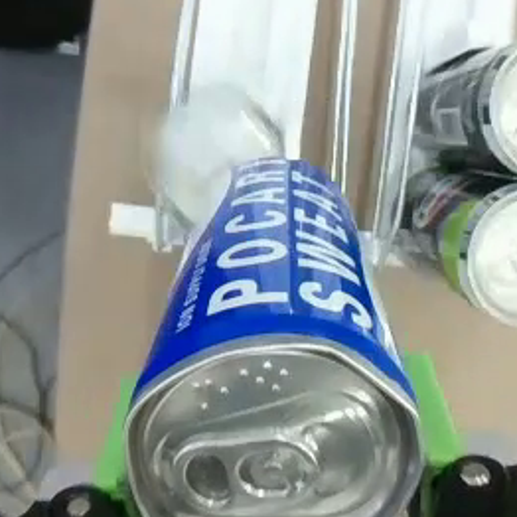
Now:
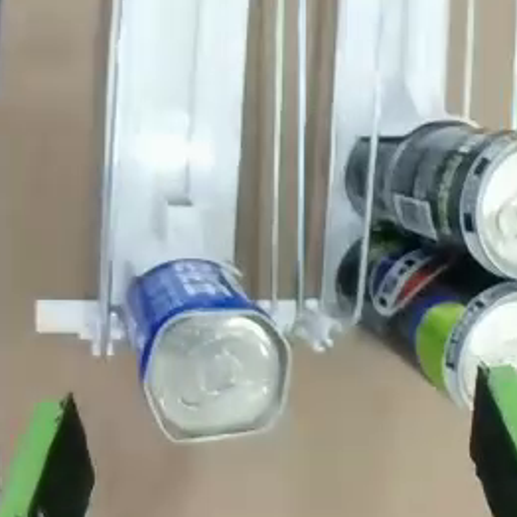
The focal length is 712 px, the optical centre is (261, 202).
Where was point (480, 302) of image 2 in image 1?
[495, 197]
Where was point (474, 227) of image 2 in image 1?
[490, 120]
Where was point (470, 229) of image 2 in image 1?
[487, 122]
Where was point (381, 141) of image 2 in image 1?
[437, 73]
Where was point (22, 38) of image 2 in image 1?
out of view
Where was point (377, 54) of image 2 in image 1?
[445, 0]
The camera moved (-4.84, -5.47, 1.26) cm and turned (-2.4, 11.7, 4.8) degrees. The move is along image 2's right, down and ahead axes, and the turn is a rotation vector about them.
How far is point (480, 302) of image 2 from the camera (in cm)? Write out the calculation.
In image 1: (495, 197)
Lens distortion: too large to triangulate
Estimated depth ≈ 25.6 cm
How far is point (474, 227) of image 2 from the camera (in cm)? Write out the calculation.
In image 1: (490, 120)
Lens distortion: too large to triangulate
Estimated depth ≈ 24.7 cm
